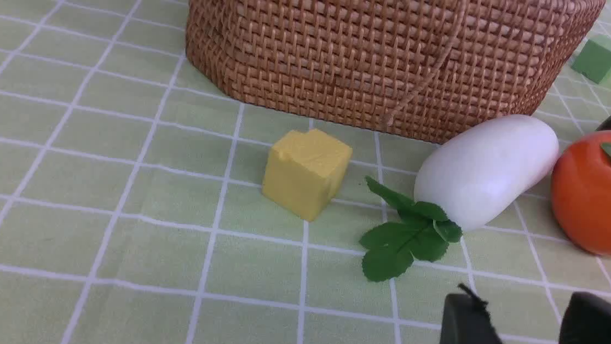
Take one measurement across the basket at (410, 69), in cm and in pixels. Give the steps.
Physical span ≈ 24.6 cm
Edges: (201, 71), (559, 71)
Apparent span = 559 - 201 = 358 px
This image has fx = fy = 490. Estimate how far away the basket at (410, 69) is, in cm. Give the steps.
Distance from the camera = focal length · physical span / apparent span = 490 · 24.6 / 358 = 33.7 cm
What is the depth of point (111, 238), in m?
0.23
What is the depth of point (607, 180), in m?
0.28
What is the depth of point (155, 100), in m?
0.32
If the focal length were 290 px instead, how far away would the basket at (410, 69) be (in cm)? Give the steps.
Distance from the camera = focal length · physical span / apparent span = 290 · 24.6 / 358 = 19.9 cm
